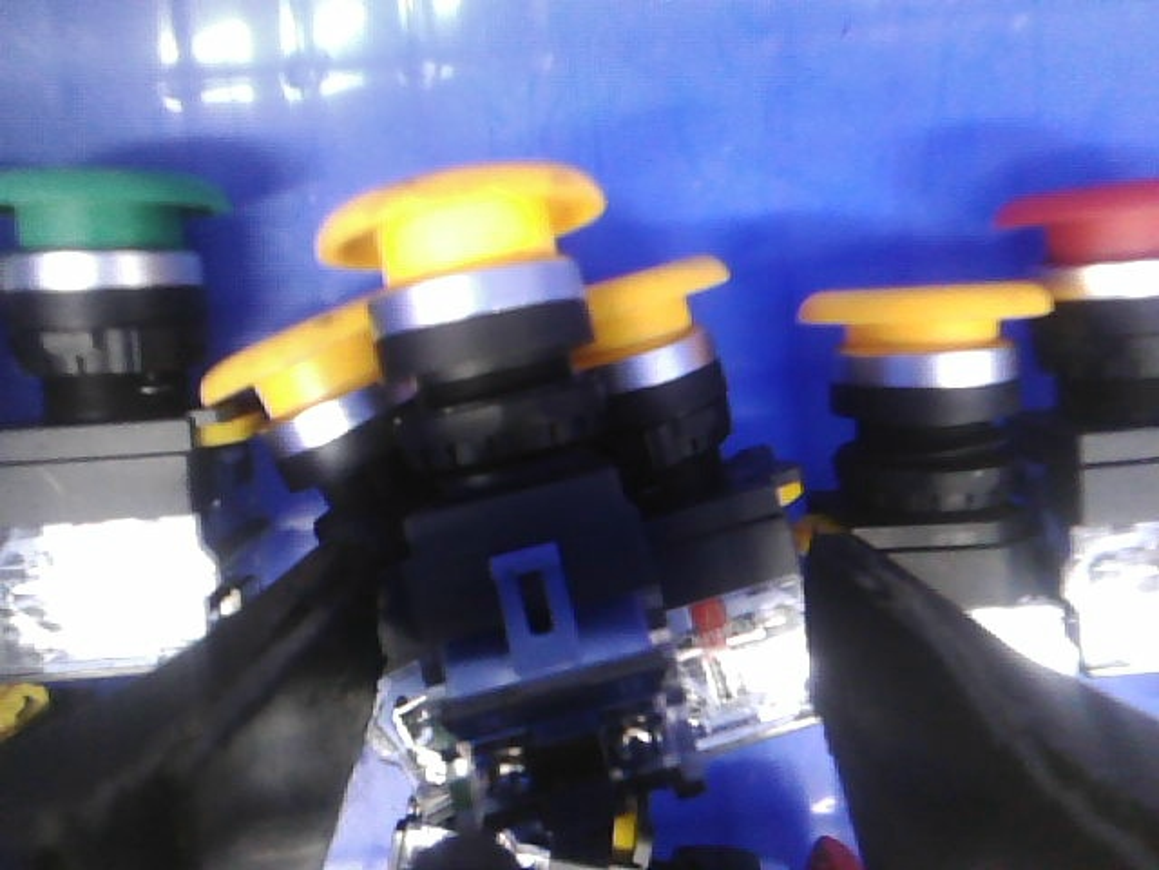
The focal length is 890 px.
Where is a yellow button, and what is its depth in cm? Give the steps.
Pixel: (638, 309)
Opposite edges: (637, 273), (659, 346)
Size in the image = √((659 − 637)² + (346 − 273)²) = 76 px
Real size ≈ 1.2 cm
Distance = focal length × real size ÷ size in the image = 890 × 1.2 ÷ 76 = 14.1 cm
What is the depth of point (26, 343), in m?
0.135
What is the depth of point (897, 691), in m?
0.088
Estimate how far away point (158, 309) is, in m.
0.136
